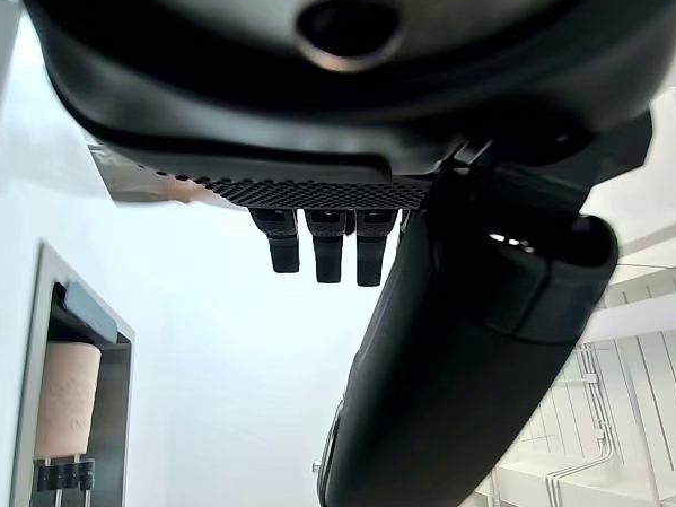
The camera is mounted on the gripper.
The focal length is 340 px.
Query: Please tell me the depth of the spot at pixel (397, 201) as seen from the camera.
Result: 3.6 in
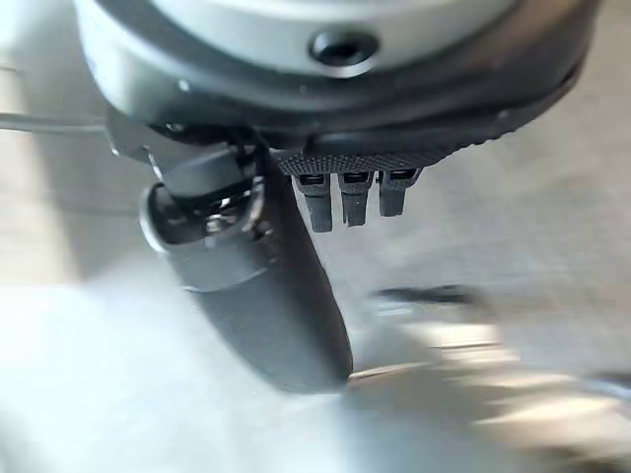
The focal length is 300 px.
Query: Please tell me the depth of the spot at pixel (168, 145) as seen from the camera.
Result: 2.5 in
